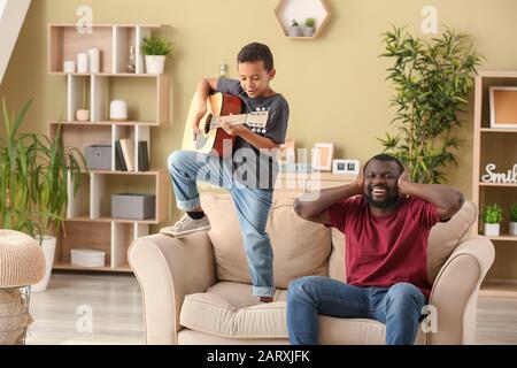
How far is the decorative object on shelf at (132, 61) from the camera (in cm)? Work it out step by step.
Edge pixels: (131, 45), (131, 73)
True span ≈ 19.7 cm
Span in pixels = 73 - 45 = 28 px
Focal length ≈ 980 px
Depth = focal length × true span / span in pixels = 980 × 19.7 / 28 = 689.5 cm
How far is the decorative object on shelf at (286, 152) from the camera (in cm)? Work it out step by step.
Edge pixels: (287, 139), (287, 162)
True span ≈ 16.4 cm
Span in pixels = 162 - 139 = 23 px
Depth = focal length × true span / span in pixels = 980 × 16.4 / 23 = 698.8 cm
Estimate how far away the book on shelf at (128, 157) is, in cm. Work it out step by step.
Edge pixels: (125, 138), (130, 171)
True span ≈ 23.6 cm
Span in pixels = √((130 - 125)² + (171 - 138)²) = 33 px
Depth = focal length × true span / span in pixels = 980 × 23.6 / 33 = 700.8 cm
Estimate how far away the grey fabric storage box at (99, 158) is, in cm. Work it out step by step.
Edge pixels: (83, 156), (111, 156)
True span ≈ 19.8 cm
Span in pixels = 111 - 83 = 28 px
Depth = focal length × true span / span in pixels = 980 × 19.8 / 28 = 693.0 cm
